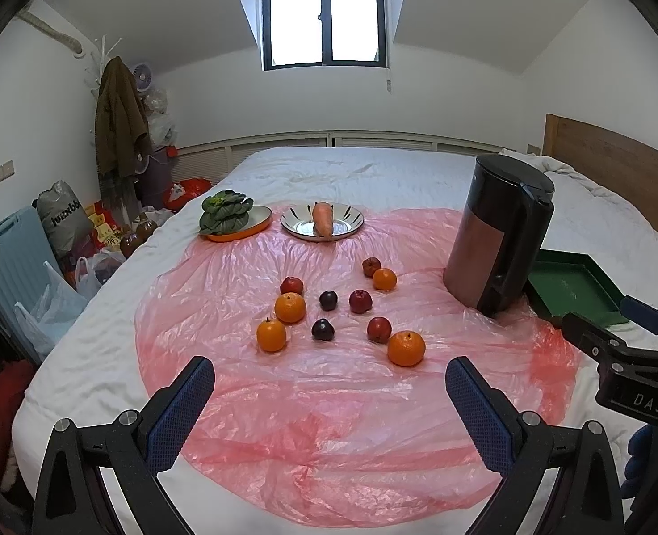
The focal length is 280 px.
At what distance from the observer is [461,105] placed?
5.397 ft

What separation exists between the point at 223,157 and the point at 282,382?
2096mm

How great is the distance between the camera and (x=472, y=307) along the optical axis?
15.83 inches

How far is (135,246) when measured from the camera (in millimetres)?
1218

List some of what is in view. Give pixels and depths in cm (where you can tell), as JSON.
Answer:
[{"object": "carrot", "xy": [323, 217], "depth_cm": 57.7}, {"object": "pink plastic sheet", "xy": [327, 406], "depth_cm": 24.4}, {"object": "silver plate", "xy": [299, 223], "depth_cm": 63.0}, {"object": "dark kettle", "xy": [500, 241], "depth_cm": 32.5}, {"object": "empty green tray", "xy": [572, 290]}, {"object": "suitcase", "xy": [1, 272]}]

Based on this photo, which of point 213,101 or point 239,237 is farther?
point 213,101

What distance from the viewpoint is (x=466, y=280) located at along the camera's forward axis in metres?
0.40

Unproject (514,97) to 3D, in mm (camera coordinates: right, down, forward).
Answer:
(1491, -1393, 1510)

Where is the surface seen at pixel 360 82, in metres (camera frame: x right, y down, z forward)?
(0.224, -1.327, 1.641)

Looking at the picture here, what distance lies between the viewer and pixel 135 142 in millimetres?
1252

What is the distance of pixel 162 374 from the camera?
0.888 feet

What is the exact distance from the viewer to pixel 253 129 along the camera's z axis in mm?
1833

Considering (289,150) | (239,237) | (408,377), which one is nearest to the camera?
(408,377)

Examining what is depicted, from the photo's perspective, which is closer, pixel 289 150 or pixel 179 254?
pixel 179 254

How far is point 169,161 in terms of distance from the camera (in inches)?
72.74

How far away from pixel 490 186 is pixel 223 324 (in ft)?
1.33

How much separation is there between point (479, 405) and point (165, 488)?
26.6cm

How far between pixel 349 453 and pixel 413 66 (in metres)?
2.19
